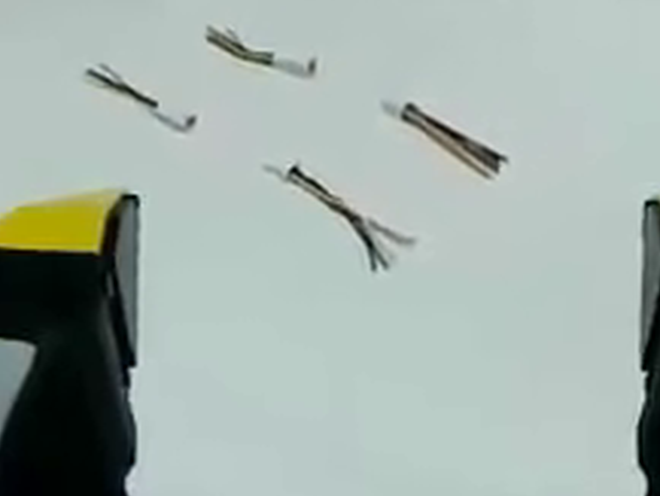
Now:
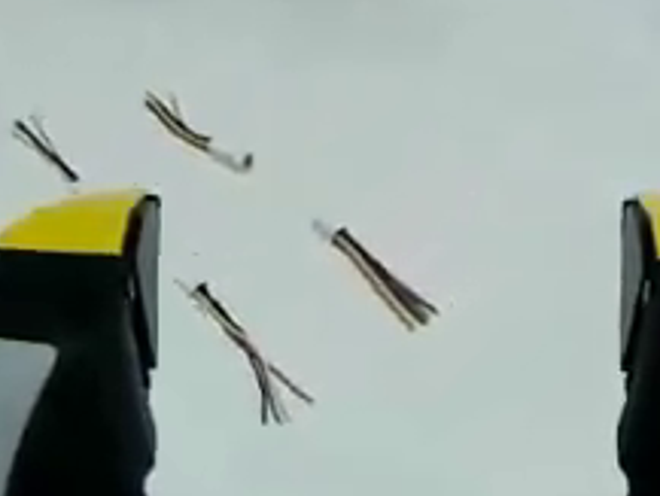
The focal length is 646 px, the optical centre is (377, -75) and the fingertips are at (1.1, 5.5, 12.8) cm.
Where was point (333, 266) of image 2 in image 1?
[405, 135]
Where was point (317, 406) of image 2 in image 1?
[419, 246]
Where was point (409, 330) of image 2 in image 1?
[484, 178]
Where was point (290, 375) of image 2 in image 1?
[389, 225]
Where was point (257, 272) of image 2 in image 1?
[340, 149]
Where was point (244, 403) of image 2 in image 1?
[351, 254]
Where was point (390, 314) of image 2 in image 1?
[465, 167]
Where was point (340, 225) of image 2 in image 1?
[406, 101]
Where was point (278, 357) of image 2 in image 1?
[375, 213]
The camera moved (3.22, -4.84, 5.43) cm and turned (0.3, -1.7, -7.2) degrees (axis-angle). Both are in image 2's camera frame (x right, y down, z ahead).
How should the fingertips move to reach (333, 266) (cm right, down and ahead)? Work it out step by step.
Same point in image 1: (405, 135)
Lens distortion: too large to triangulate
Estimated depth ≈ 28.4 cm
Right of the camera ≈ -2.2 cm
Down from the camera ≈ 16.7 cm
Offset = (right, down, depth) - fingertips = (-2.2, 16.7, 28.4) - (1.1, 5.5, 12.8) = (-3.3, 11.2, 15.6) cm
Would the fingertips close on that exact spot? no
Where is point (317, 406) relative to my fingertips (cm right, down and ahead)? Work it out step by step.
Same point in image 1: (419, 246)
Lens distortion: too large to triangulate
Estimated depth ≈ 21.1 cm
Right of the camera ≈ -2.5 cm
Down from the camera ≈ 19.8 cm
Offset = (right, down, depth) - fingertips = (-2.5, 19.8, 21.1) - (1.1, 5.5, 12.8) = (-3.6, 14.3, 8.3) cm
Would the fingertips close on that exact spot? no
